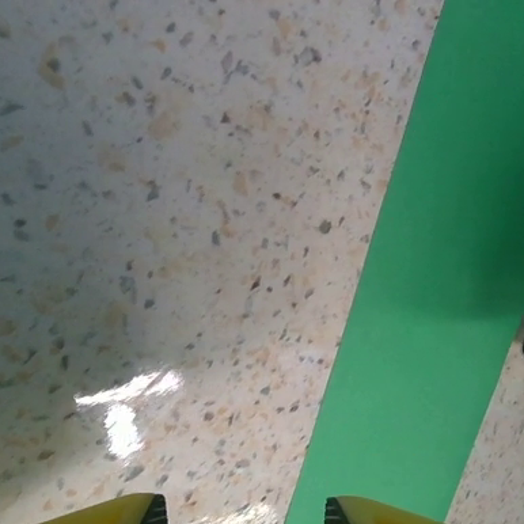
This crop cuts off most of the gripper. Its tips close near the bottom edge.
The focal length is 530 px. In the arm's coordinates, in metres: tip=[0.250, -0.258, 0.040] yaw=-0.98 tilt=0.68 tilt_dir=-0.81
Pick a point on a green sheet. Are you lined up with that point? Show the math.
Green sheet: at (517, 68)
Where the gripper would land if lowered vertically: (161, 443)
Gap right in the picture: about 0.120 m
Gap up in the picture: about 0.080 m
Picture right, in the arm's axes = (cos(yaw), sin(yaw)) = (cos(-0.98), sin(-0.98)) = (0.557, -0.830)
Picture up, in the arm's axes = (-sin(yaw), cos(yaw)) = (0.830, 0.557)
Move = gap right * picture right + gap up * picture up = 0.120 * (0.557, -0.830) + 0.080 * (0.830, 0.557) = (0.133, -0.055) m
New position = tip + move = (0.250, -0.258) + (0.133, -0.055) = (0.383, -0.313) m
Distance to move = sqrt(0.133^2 + (-0.055)^2) = 0.144 m
Lined up (within 0.02 m)? 0.144 >= 0.02, so no
